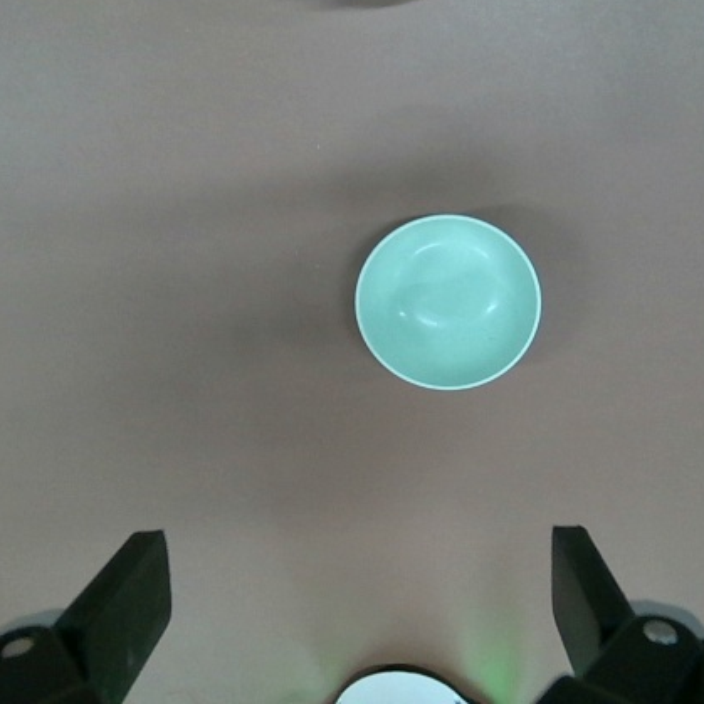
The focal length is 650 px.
Q: how wide the green bowl is?
A: Around 13.6 centimeters, I'd say.
Q: How far into the scene is the green bowl, counting from the camera?
A: 51.4 centimeters.
